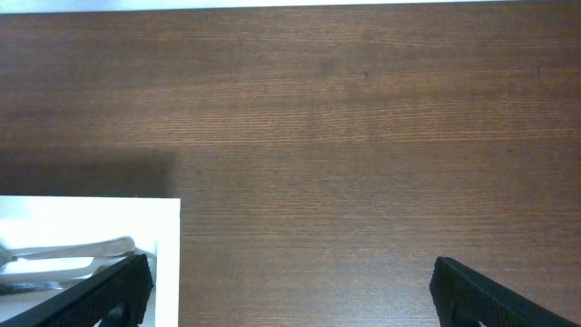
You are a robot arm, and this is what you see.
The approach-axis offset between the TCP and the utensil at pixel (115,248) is 156 mm.
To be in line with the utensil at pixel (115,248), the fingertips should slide 172 mm left.
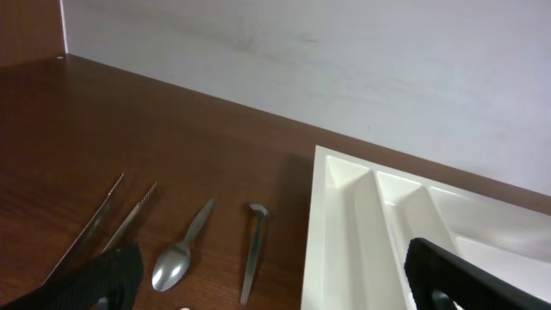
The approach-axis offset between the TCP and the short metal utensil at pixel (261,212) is 214 mm.
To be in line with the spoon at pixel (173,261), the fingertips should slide 94 mm left.
